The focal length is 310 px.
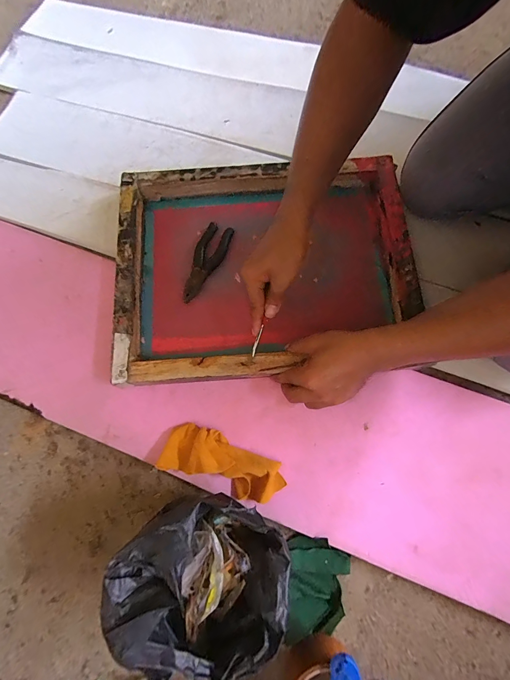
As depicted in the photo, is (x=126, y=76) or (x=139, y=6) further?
(x=139, y=6)

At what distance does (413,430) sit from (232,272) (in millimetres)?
372

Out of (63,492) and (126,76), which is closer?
(63,492)

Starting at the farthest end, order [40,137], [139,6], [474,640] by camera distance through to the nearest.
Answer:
1. [139,6]
2. [40,137]
3. [474,640]

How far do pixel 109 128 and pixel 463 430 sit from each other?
2.628ft

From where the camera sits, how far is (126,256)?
48.9 centimetres

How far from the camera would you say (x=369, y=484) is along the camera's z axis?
0.439m

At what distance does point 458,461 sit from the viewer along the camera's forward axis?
0.448 m

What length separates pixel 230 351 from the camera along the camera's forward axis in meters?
0.488

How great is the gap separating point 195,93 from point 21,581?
2.810 feet

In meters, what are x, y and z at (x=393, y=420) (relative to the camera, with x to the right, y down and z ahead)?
(0.205, 0.119, 0.465)

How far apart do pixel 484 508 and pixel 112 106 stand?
91.6cm

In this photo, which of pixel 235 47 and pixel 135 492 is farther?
pixel 235 47

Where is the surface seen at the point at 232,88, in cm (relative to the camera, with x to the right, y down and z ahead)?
(-4.5, -49.0, 61.1)

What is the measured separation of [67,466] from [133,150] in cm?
55.2

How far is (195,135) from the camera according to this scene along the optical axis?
0.580m

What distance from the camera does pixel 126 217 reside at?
1.661 ft

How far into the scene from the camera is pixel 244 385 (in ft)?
1.578

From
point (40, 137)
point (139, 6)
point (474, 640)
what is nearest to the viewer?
point (474, 640)

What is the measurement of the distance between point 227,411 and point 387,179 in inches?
18.03

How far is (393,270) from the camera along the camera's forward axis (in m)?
0.490

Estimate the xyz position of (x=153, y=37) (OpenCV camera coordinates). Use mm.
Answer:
(-205, -614, 636)

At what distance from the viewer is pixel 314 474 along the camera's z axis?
1.448 feet
